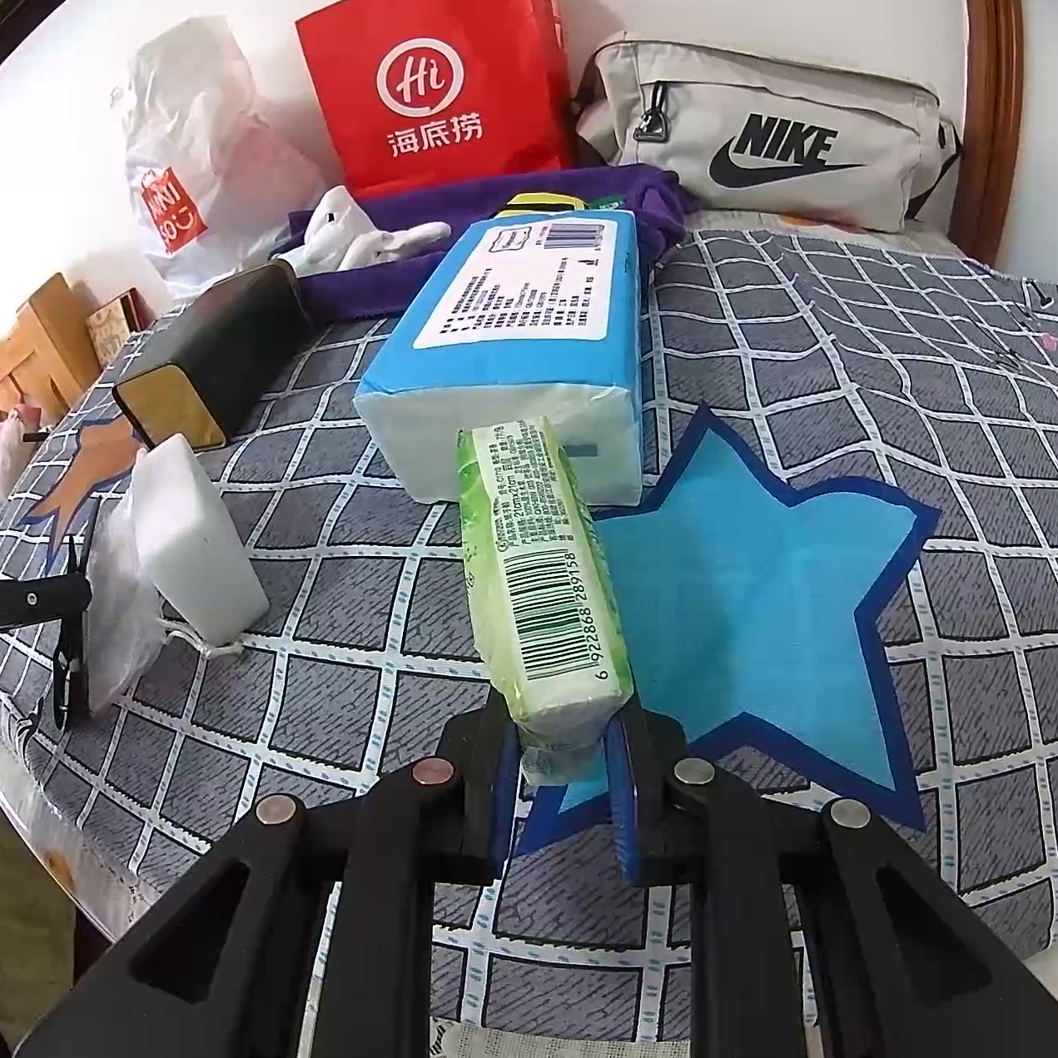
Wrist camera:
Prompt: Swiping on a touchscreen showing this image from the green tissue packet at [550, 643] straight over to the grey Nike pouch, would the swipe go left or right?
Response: right

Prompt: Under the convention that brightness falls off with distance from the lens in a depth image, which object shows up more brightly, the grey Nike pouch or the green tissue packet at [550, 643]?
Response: the green tissue packet

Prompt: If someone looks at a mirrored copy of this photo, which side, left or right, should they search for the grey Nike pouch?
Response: left

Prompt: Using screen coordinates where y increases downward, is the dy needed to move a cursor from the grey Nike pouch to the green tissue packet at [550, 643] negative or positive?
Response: positive

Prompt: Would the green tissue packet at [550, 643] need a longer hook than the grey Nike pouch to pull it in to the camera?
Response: no

